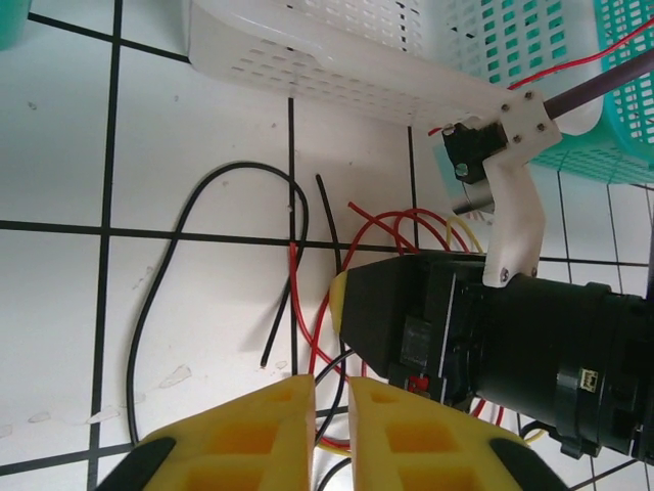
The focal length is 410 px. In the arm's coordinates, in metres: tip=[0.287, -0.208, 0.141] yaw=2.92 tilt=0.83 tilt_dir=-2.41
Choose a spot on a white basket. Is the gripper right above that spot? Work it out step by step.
White basket: at (341, 51)
Going straight down, the gripper lands at: (189, 356)
Error right in the image ≈ 0.020 m
Error up in the image ≈ 0.114 m
Image right, in the arm's axes = (cos(yaw), sin(yaw)) = (cos(2.92), sin(2.92)) = (-0.976, 0.220)
Image up, in the arm's axes = (-sin(yaw), cos(yaw)) = (-0.220, -0.976)
Move = error right * image right + error up * image up = 0.020 * (-0.976, 0.220) + 0.114 * (-0.220, -0.976) = (-0.045, -0.107) m
Goal = tip + move = (0.287, -0.208) + (-0.045, -0.107) = (0.242, -0.315) m
Distance to move = sqrt((-0.045)^2 + (-0.107)^2) = 0.116 m
Lined up (within 0.02 m)? 0.116 >= 0.02, so no
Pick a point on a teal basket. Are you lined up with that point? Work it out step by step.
Teal basket: at (625, 145)
Going straight down, the gripper lands at: (189, 356)
Error right in the image ≈ 0.234 m
Error up in the image ≈ 0.127 m
Image right, in the arm's axes = (cos(yaw), sin(yaw)) = (cos(2.92), sin(2.92)) = (-0.976, 0.220)
Image up, in the arm's axes = (-sin(yaw), cos(yaw)) = (-0.220, -0.976)
Move = error right * image right + error up * image up = 0.234 * (-0.976, 0.220) + 0.127 * (-0.220, -0.976) = (-0.256, -0.072) m
Goal = tip + move = (0.287, -0.208) + (-0.256, -0.072) = (0.031, -0.280) m
Distance to move = sqrt((-0.256)^2 + (-0.072)^2) = 0.266 m
Lined up (within 0.02 m)? 0.266 >= 0.02, so no
